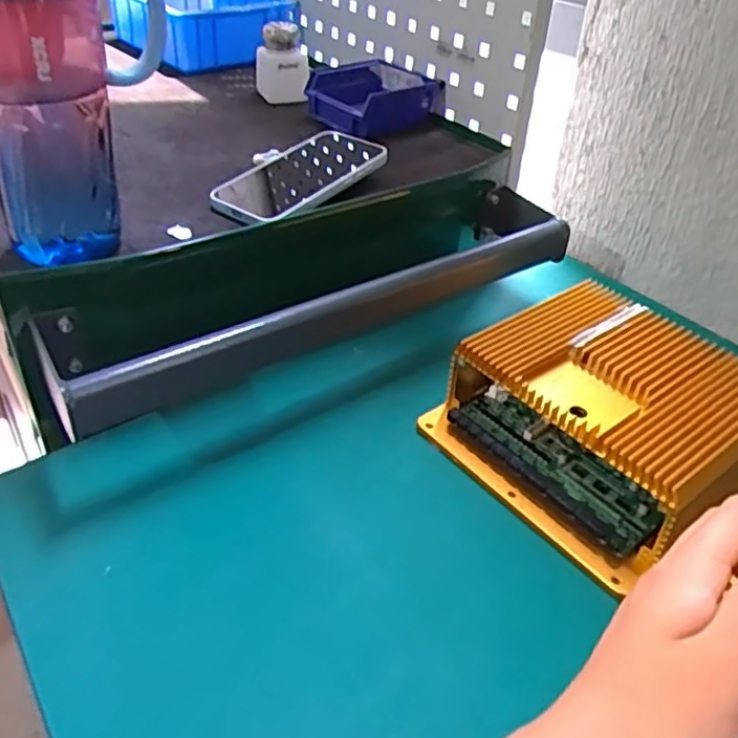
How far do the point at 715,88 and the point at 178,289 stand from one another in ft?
1.552

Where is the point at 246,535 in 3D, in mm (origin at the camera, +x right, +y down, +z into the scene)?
(-79, 106, 454)

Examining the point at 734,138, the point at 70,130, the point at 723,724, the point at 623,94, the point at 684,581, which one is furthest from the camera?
the point at 623,94

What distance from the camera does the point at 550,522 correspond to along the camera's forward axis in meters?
0.450

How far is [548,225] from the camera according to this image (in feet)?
1.989

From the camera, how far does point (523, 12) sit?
57.2 centimetres

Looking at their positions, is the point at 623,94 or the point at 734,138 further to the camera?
the point at 623,94

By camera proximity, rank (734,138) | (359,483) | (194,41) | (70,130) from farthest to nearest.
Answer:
(194,41) > (734,138) > (359,483) > (70,130)

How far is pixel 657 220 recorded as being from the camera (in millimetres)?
647

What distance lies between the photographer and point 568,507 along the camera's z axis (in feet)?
1.469

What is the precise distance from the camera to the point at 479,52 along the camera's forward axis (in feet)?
2.082

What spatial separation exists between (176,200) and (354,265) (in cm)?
21.0

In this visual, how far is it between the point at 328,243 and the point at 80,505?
13.10 inches

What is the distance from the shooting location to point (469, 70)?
654 millimetres

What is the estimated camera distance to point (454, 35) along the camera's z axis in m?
0.654

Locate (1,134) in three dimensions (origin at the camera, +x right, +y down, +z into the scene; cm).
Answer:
(-20.7, -13.2, 37.6)

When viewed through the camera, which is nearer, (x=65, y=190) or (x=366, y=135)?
(x=65, y=190)

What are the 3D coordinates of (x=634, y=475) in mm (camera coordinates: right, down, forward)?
(158, 62, 414)

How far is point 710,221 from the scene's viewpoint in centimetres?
60.5

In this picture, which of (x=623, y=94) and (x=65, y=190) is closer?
(x=65, y=190)

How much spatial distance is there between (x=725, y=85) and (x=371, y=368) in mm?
376

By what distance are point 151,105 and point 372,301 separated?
363 millimetres

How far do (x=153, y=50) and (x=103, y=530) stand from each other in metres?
0.310
